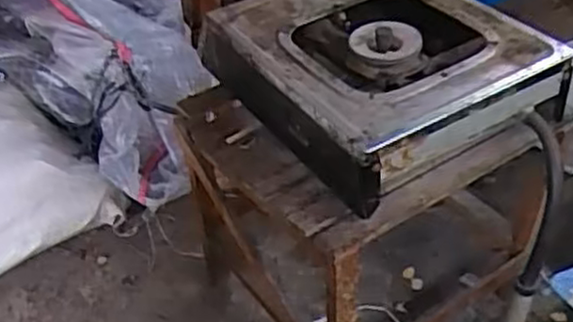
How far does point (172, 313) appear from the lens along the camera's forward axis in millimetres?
1129

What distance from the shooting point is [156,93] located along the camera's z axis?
1.25m

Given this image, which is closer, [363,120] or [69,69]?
[363,120]

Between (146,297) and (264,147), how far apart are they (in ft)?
1.40

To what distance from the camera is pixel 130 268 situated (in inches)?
47.08

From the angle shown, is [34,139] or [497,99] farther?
[34,139]

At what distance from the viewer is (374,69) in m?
0.81

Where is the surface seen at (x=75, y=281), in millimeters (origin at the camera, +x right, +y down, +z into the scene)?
(-353, 201, 1179)

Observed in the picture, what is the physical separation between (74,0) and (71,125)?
21.6cm

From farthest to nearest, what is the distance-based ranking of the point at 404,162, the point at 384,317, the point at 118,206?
the point at 118,206
the point at 384,317
the point at 404,162

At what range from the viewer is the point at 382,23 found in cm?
83.0

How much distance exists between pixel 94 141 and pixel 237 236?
0.42m

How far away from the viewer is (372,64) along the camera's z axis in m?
0.81

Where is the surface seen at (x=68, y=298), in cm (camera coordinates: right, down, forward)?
(-35.8, 22.6, 115.4)

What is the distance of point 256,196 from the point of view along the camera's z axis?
82.2 cm

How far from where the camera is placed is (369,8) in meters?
0.89

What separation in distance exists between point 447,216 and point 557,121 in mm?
397

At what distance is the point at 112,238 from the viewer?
122.1 cm

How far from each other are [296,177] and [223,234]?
24.3 centimetres

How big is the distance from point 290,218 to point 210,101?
25.0 cm

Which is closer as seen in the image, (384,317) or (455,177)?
(455,177)

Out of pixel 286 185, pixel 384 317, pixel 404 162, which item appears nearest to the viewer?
pixel 404 162

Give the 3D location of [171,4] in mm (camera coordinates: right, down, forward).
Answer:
(-215, -293, 1336)
